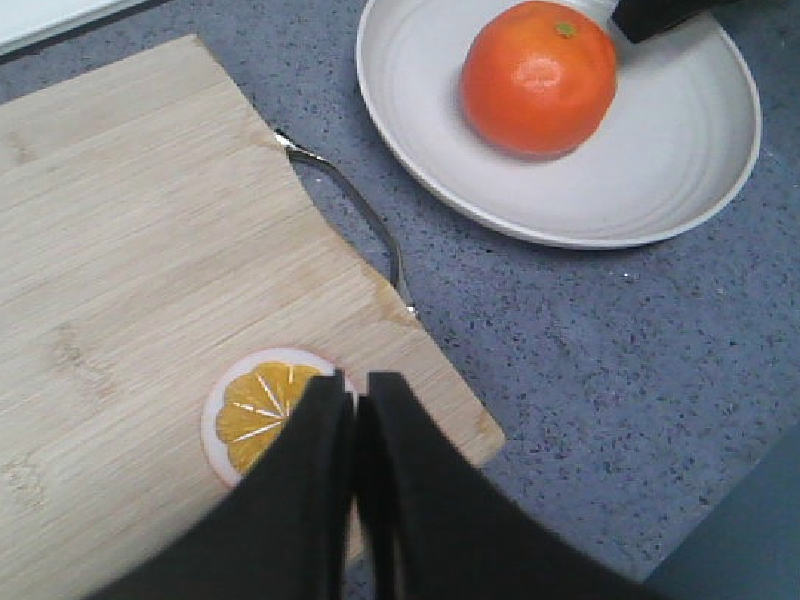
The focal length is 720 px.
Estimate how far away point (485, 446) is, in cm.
26.7
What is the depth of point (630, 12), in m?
0.364
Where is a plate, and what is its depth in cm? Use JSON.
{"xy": [671, 153], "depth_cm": 36.9}
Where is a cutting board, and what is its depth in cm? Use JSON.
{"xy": [111, 234], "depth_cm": 29.4}
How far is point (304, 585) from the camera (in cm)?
6.4
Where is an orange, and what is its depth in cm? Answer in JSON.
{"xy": [540, 70], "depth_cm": 31.7}
